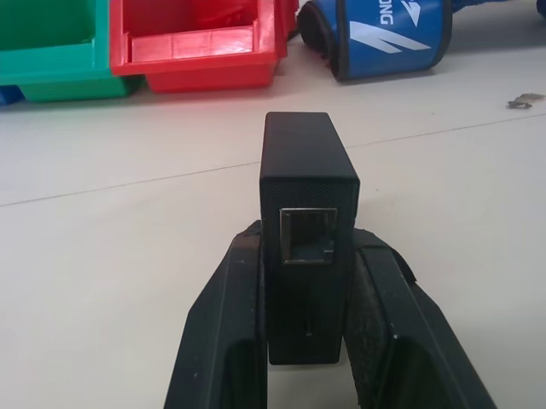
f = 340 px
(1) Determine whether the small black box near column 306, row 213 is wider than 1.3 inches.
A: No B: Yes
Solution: A
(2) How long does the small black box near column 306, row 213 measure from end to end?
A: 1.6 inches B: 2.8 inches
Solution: B
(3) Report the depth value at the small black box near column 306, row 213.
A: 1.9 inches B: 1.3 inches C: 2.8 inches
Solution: C
